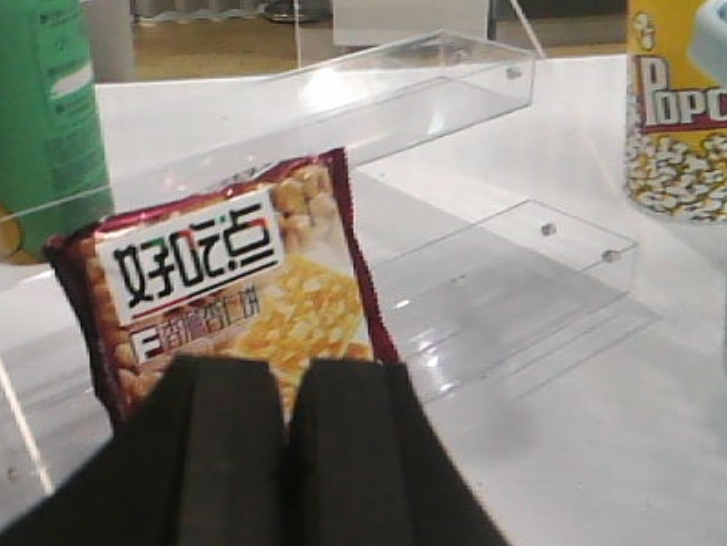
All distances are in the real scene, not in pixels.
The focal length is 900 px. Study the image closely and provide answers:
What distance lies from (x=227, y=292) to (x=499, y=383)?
164mm

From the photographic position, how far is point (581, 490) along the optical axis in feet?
1.320

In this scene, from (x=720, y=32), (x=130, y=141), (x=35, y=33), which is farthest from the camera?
(x=130, y=141)

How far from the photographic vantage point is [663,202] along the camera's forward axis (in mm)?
614

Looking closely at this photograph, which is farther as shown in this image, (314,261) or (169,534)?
(314,261)

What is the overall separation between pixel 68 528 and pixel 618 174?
0.646 metres

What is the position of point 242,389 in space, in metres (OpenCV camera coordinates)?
(-0.015, 0.014, 0.108)

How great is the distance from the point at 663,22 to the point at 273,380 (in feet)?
1.672

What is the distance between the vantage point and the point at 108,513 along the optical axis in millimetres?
80

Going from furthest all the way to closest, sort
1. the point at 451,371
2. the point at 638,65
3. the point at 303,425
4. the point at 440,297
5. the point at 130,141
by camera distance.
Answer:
the point at 130,141 → the point at 638,65 → the point at 440,297 → the point at 451,371 → the point at 303,425

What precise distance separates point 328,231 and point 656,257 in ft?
0.854

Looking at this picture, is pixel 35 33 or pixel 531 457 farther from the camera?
pixel 531 457

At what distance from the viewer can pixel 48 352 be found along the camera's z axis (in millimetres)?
493

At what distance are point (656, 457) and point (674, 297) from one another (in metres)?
0.142

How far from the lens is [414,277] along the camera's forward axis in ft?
1.830

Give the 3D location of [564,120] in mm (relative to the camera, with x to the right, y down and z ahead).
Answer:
(171, -131, 778)

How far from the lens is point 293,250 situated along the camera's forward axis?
39.1cm

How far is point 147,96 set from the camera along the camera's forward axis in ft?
2.858

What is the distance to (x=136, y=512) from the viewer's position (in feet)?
0.264

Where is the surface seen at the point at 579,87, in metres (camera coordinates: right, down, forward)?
(0.199, -0.173, 0.845)

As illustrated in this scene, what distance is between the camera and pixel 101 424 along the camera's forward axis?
1.440 feet

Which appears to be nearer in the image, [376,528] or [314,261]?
[376,528]

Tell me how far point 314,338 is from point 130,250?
9.7 centimetres
